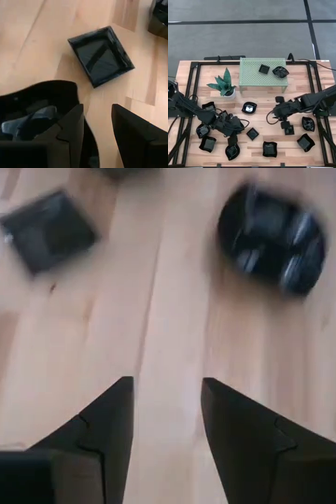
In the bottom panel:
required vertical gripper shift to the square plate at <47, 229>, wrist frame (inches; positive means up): +2.1
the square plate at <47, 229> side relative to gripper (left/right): left
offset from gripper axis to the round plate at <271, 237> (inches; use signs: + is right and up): (+3.7, +1.9)
